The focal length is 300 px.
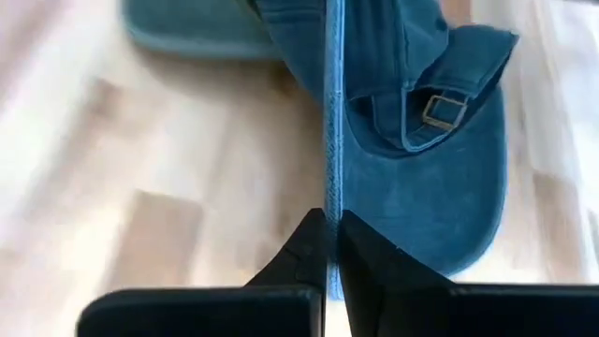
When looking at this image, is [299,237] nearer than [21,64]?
Yes

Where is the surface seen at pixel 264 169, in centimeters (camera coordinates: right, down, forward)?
(-2.6, 0.1, 19.4)

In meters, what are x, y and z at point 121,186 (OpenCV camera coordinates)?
(-0.107, 0.011, 0.174)

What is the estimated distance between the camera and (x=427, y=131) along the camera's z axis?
0.19m

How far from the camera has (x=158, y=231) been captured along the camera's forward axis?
0.17 m

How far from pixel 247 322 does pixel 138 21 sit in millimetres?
222

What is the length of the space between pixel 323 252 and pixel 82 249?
15.2 cm

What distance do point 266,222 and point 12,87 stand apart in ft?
0.57

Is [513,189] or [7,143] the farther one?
[513,189]

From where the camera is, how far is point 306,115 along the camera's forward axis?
0.701 ft

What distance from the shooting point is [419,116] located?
0.19m

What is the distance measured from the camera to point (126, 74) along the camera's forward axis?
0.20 metres

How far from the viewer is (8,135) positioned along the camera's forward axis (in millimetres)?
172

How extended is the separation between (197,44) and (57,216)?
127 millimetres

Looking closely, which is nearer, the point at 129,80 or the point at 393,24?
the point at 393,24

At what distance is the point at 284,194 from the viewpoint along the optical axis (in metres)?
0.19

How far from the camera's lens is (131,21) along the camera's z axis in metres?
0.20
